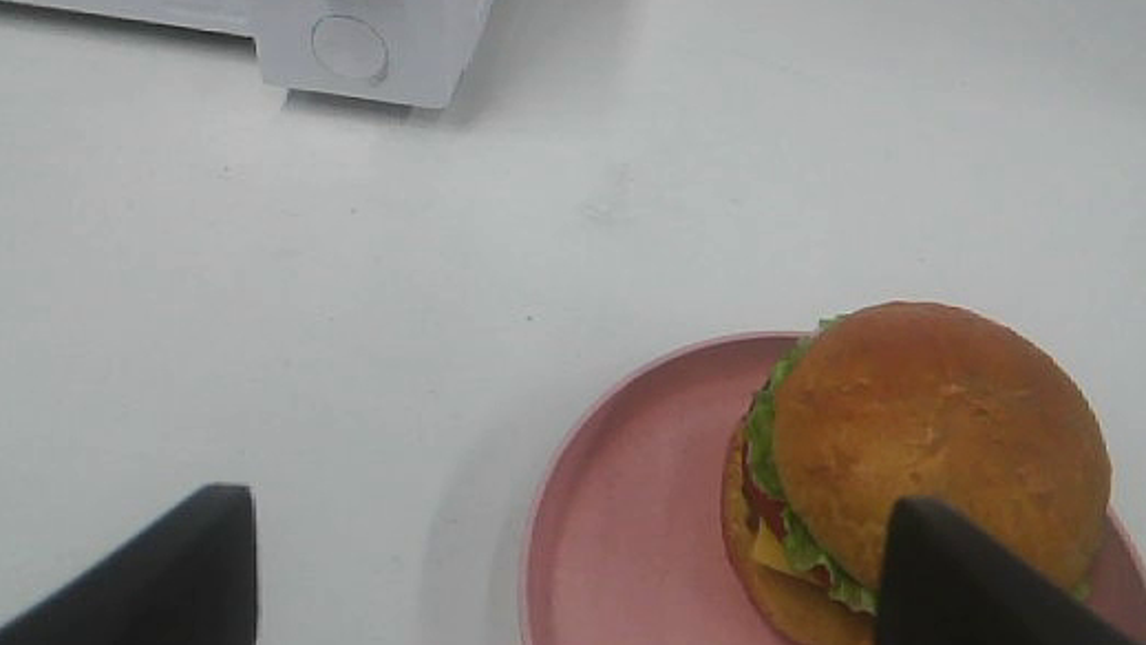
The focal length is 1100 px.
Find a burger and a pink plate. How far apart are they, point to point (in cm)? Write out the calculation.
Burger: at (930, 449), depth ≈ 28.8 cm
Pink plate: at (625, 621), depth ≈ 36.2 cm
Gap in the image plane ≈ 10.2 cm
Depth gap = 36.2 - 28.8 = 7.4 cm
Straight-line distance = √(gap in the image plane² + depth gap²) = √(10.2² + 7.4²) = 12.6 cm
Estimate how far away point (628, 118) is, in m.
0.55
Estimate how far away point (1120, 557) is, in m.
0.36
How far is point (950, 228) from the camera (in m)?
0.51
